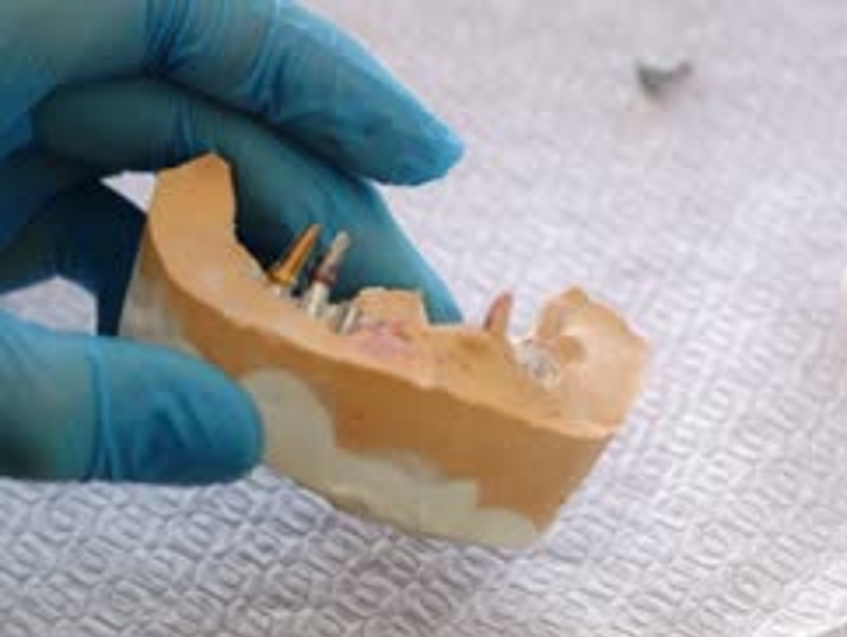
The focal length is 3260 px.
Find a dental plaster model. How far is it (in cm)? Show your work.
Location: (390, 376)
Edge pixels: (138, 271), (593, 460)
Size in pixels = √((593 − 138)² + (460 − 271)²) = 493 px
True size ≈ 6.0 cm
Depth = focal length × true size ÷ size in pixels = 3260 × 6.0 ÷ 493 = 39.7 cm
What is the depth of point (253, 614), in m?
0.424
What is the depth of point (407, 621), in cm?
42.4
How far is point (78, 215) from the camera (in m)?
0.428
